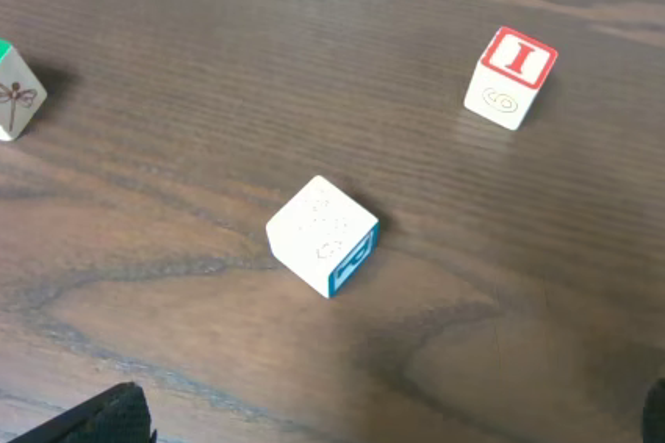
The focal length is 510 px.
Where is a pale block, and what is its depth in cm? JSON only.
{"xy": [515, 63], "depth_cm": 23.0}
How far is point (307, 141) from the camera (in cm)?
23.7
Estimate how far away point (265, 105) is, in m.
0.243
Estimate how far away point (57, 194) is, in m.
0.213
